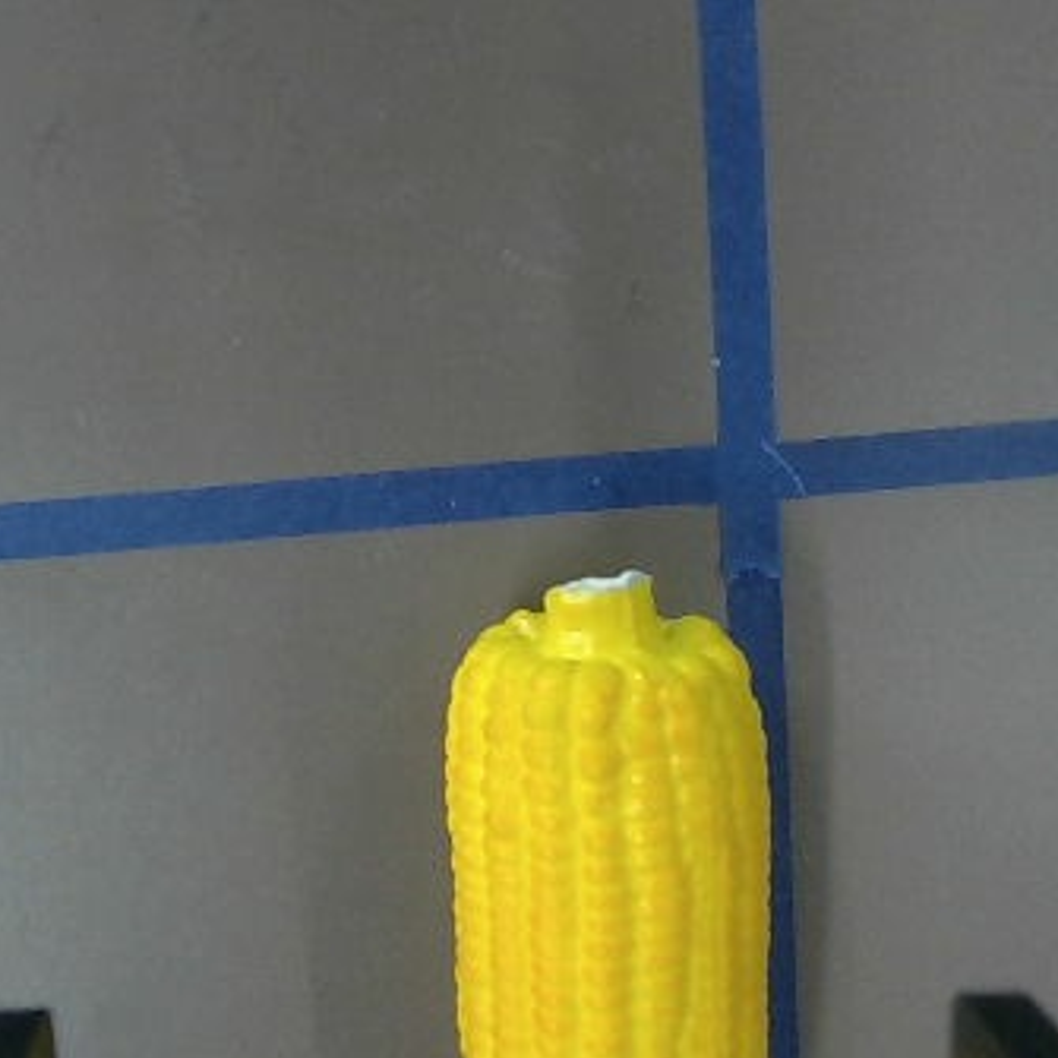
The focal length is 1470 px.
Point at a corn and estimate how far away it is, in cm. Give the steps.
Position in the image: (607, 731)
Endpoints: (456, 915), (769, 915)
Size in pixels = 769 - 456 = 313 px
Real size ~ 4.9 cm
Depth = focal length * real size / size in pixels = 1470 * 4.9 / 313 = 23.0 cm
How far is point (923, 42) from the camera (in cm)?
24.4
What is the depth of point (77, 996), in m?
0.27
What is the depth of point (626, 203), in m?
0.25
